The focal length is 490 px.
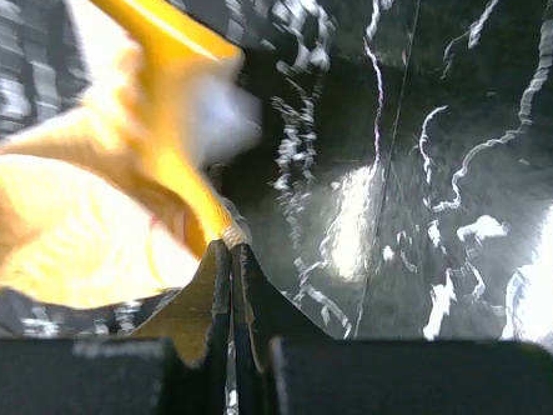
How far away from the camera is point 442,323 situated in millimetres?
286

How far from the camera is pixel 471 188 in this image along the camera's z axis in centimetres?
25.5

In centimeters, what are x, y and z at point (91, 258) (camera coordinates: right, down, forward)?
(-15.4, 4.2, 39.8)

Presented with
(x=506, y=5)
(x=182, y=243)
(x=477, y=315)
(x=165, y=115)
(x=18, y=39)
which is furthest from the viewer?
(x=18, y=39)

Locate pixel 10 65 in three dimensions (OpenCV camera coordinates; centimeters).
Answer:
(-24.2, -12.9, 42.0)

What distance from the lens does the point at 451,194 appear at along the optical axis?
0.261 metres

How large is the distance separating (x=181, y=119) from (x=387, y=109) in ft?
0.430

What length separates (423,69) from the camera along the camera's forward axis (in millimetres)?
248

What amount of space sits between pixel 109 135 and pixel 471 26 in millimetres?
251

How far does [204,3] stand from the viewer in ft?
0.982

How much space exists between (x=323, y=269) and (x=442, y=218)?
0.083m

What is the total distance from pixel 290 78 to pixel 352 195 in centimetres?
7.8

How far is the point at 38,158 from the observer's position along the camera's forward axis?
0.405 metres

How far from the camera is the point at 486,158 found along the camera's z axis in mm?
247

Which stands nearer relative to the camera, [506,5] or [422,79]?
[506,5]

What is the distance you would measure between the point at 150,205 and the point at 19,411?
1.068 ft

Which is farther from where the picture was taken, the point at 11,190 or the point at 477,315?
the point at 11,190

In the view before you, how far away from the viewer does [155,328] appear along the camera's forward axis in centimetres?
8.3

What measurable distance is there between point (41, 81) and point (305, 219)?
0.266 metres

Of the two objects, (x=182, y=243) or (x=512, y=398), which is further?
(x=182, y=243)

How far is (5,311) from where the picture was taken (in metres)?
0.570

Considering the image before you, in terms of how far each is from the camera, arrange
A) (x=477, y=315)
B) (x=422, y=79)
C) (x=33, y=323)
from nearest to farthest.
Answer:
(x=422, y=79) → (x=477, y=315) → (x=33, y=323)

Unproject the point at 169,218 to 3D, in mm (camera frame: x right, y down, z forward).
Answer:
(-76, 7, 342)
